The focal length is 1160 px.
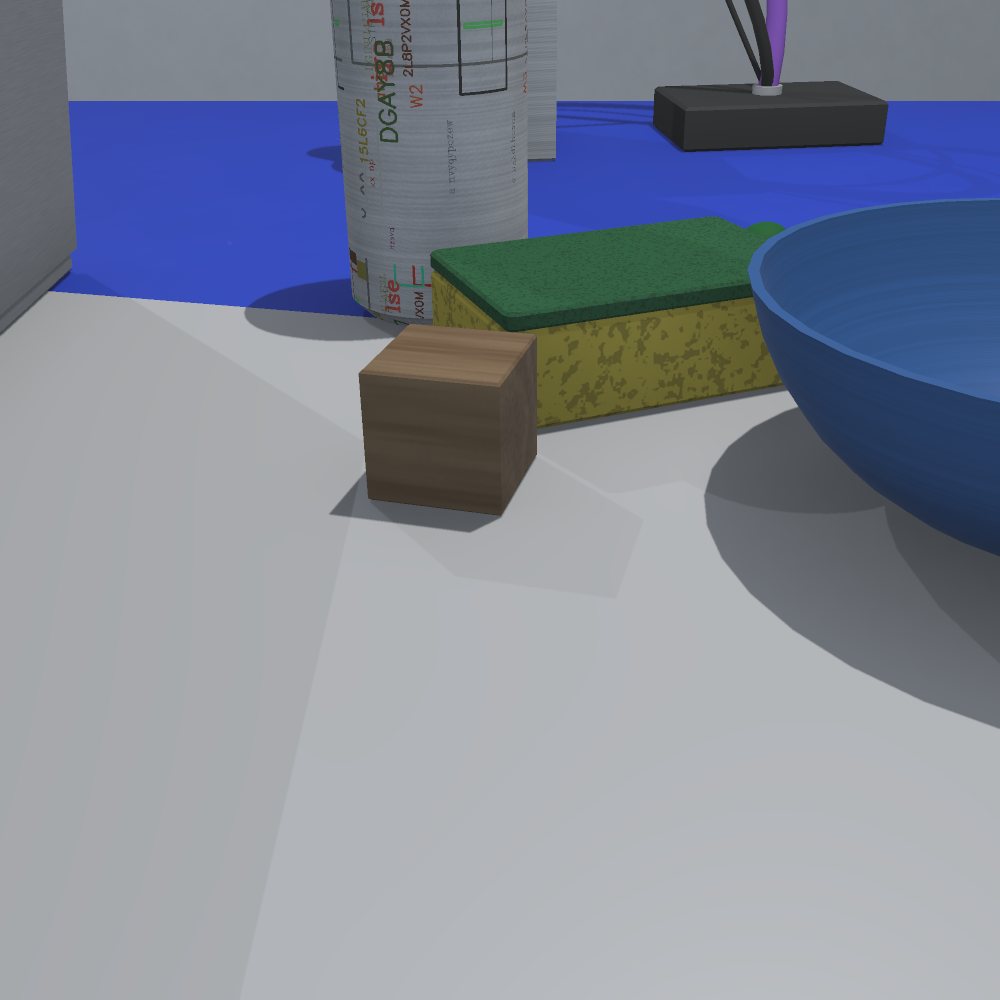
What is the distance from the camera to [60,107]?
0.481 meters

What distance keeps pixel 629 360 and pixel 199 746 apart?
0.617ft

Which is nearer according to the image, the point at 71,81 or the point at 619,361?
the point at 619,361

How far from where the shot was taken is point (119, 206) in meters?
0.624

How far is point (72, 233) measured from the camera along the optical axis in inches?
20.12

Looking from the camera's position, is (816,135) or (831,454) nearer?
(831,454)

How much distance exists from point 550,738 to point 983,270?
23.0 cm

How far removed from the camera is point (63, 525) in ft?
1.022

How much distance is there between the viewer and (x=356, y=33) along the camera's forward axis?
0.398 meters

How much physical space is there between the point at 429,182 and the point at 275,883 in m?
0.278

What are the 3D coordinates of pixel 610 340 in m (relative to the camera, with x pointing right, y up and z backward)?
(0.034, 0.049, -0.355)

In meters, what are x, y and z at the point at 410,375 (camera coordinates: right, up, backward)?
(-0.023, 0.032, -0.300)

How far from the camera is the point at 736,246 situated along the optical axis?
398 millimetres

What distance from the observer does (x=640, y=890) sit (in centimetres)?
19.6

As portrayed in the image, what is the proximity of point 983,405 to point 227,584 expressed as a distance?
0.575ft

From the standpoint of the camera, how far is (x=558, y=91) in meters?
2.817

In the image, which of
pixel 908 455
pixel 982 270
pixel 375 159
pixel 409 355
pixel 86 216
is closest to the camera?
pixel 908 455
